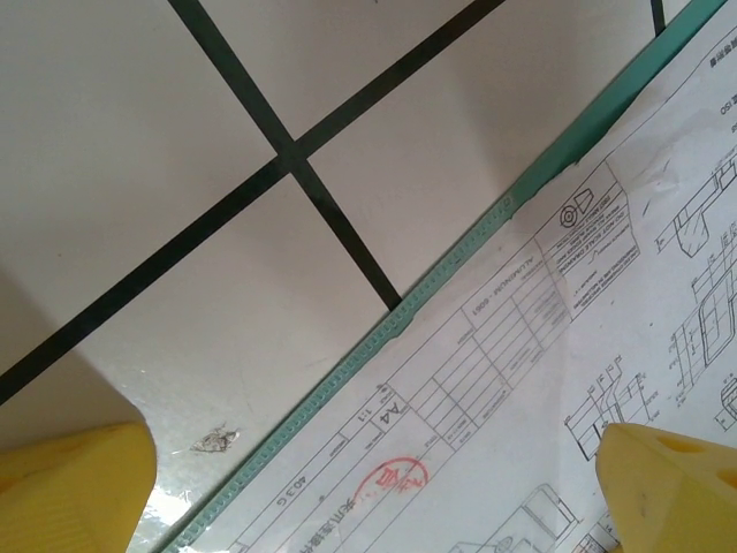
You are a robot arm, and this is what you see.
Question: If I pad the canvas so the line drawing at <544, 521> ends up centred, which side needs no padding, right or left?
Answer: Left.

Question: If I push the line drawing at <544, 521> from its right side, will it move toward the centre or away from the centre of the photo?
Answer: Toward the centre.

